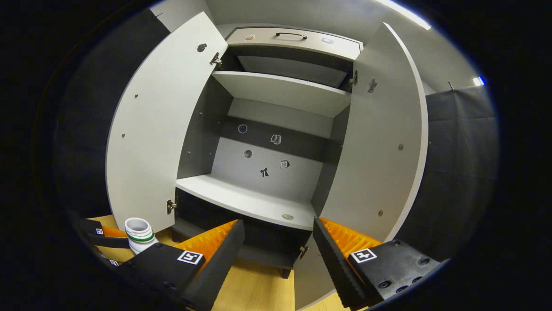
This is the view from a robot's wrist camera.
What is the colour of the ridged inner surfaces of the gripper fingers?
Orange.
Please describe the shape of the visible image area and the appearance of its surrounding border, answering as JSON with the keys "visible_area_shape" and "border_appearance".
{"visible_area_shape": "rounded", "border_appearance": "dark"}
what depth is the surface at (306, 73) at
22.0 in
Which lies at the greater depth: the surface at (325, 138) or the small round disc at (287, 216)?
the surface at (325, 138)
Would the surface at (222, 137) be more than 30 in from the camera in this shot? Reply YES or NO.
NO
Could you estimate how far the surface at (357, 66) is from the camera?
13.0 in
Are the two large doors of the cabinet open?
Yes, both are open.
